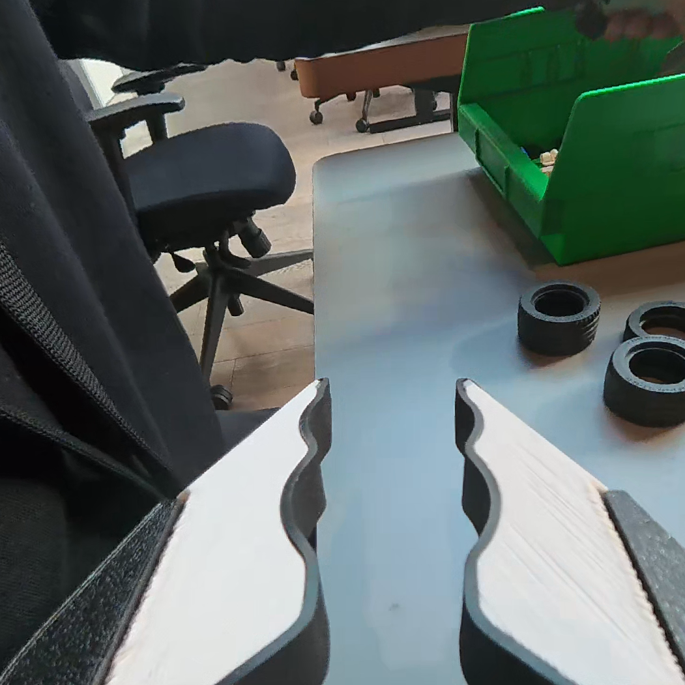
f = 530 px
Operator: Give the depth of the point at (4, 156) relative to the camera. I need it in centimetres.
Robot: 20.6 centimetres.
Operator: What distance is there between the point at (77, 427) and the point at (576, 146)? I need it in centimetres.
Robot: 27.9 centimetres.
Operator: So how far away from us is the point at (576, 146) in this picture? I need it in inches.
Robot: 11.6 inches.
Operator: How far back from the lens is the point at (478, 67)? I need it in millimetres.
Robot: 458 millimetres.
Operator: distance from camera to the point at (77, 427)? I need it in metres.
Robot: 0.214 metres.
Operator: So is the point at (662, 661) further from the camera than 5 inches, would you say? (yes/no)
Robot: No.
